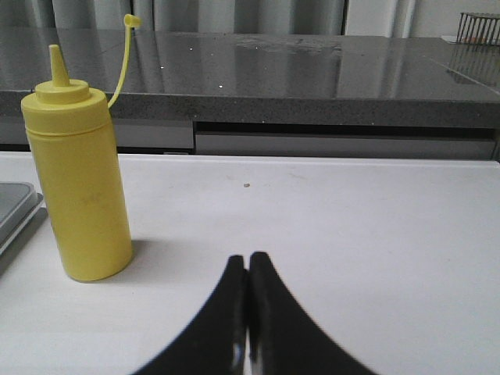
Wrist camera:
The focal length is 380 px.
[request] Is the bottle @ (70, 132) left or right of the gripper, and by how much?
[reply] left by 13.5 centimeters
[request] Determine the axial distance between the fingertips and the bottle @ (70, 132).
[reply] 18.0 centimeters
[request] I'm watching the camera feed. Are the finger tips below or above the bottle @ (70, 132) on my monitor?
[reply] below
